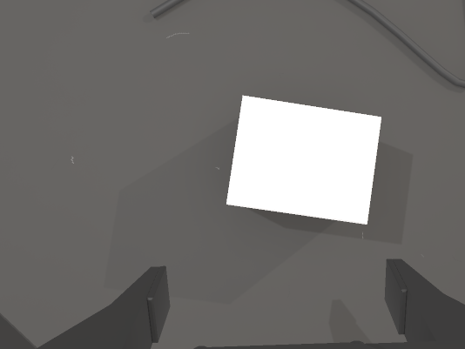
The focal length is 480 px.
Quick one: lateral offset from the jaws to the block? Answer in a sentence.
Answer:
Compared with the fingertips, the block sits off to the side by 15 millimetres to the right.
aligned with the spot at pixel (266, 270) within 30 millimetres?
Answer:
Nope
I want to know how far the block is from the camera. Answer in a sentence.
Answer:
The camera's distance to the block comes out to 244 millimetres.
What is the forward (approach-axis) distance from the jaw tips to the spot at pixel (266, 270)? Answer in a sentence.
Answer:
The fingertips would come level with the spot at pixel (266, 270) after a forward move of 135 millimetres.
